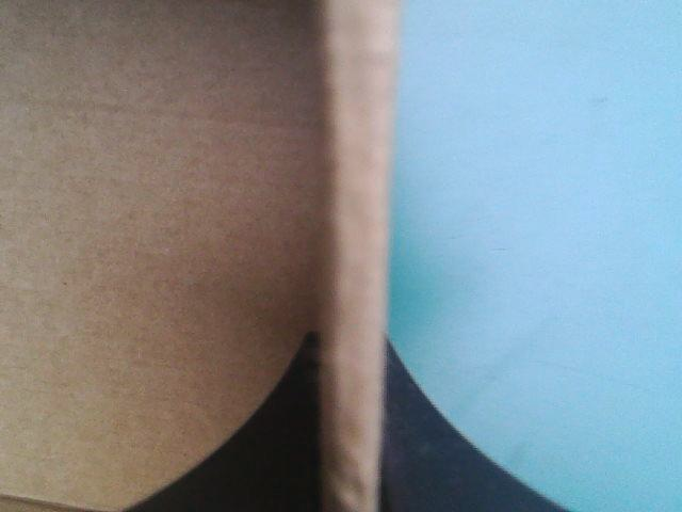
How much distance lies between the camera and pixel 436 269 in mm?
218

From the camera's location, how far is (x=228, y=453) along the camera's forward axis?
7.2cm

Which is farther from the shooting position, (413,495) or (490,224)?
(490,224)

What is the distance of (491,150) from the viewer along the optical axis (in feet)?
0.694

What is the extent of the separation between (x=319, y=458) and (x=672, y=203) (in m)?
0.196

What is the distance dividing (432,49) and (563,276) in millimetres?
105

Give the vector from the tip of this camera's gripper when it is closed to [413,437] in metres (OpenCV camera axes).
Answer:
(0.009, -0.002, -0.045)

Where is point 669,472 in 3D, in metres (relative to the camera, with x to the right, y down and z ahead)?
(0.136, 0.099, 0.219)

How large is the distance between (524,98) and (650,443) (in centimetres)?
14.8

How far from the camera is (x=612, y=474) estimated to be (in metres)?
0.217

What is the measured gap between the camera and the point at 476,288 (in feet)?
0.712

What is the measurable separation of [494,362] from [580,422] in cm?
4.1

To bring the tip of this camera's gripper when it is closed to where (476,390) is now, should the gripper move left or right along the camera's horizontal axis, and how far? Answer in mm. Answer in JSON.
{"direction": "right", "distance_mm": 56}

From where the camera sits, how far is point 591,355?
0.702 feet

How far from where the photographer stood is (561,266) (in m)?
0.212

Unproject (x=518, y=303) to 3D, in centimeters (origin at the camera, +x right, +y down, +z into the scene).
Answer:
(7.2, 2.9, 21.5)

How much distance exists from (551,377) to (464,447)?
159mm

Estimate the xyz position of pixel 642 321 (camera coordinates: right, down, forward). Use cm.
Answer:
(12.0, 3.6, 21.2)

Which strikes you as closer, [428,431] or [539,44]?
[428,431]

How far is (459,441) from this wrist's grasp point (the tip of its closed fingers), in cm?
4.8

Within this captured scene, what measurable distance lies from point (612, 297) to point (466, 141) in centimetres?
8.5

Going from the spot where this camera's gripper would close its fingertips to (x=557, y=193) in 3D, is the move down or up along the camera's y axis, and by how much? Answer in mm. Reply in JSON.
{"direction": "up", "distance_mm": 47}

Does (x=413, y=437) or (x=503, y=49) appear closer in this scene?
(x=413, y=437)

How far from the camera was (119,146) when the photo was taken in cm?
15.6

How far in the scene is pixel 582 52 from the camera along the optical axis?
0.206 meters
